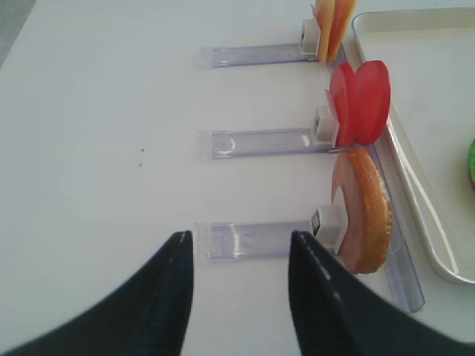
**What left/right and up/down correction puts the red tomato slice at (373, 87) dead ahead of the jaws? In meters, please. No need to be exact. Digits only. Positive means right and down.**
(0.13, -0.01)

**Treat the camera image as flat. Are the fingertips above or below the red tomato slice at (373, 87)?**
below

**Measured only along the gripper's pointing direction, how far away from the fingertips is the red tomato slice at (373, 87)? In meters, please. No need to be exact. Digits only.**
0.24

